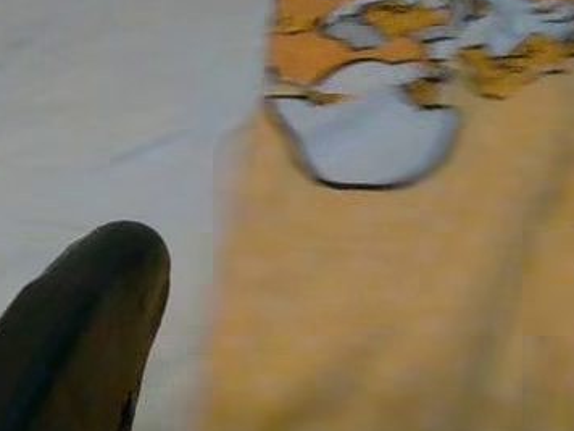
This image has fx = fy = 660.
closer to camera: the spot at (439,25) or the spot at (349,213)?
=> the spot at (349,213)
So how far away from us is the spot at (487,13) in this picture (centimetres)? A rough figure will do.
=> roughly 74 cm
Where along the depth axis is the spot at (428,399), counting from the camera (centimetres)? A rough figure will do.
=> roughly 31 cm
How far off is the spot at (374,175) from whoever took this picture (centimetres)? A rough figure will do.
=> roughly 41 cm
What's the distance from my viewpoint to the spot at (320,175) (centimetres)? A rough figure will do.
=> roughly 41 cm
Give me the range from the camera to the spot at (287,173). I need it in centimetres. A rough figure will do.
=> roughly 41 cm
